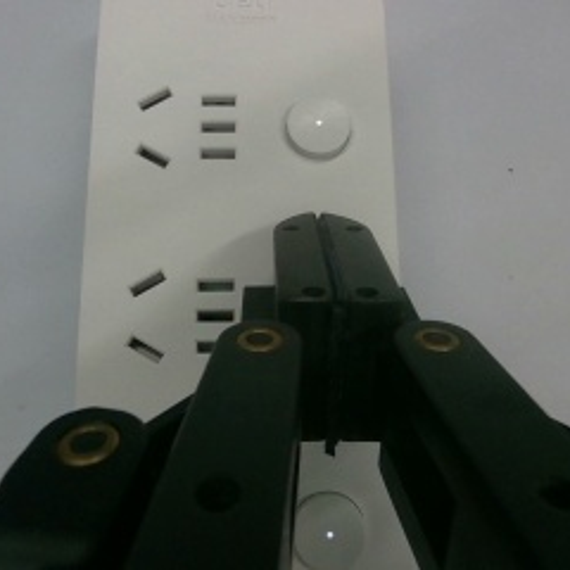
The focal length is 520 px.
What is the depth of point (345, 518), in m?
0.098
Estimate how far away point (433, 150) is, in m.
0.153
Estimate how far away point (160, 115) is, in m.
0.115
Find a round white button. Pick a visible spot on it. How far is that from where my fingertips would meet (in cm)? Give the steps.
Where the fingertips would meet: at (328, 294), depth ≈ 11.2 cm
Round white button: at (319, 124), depth ≈ 11.4 cm
Forward = object depth - fingertip depth = 11.4 - 11.2 = 0.2 cm
Right of the fingertips ≈ -0.2 cm
Down from the fingertips ≈ -3.7 cm
Straight-line distance = √(forward² + right² + down²) = √(0.2² + (-0.2)² + (-3.7)²) = 3.7 cm
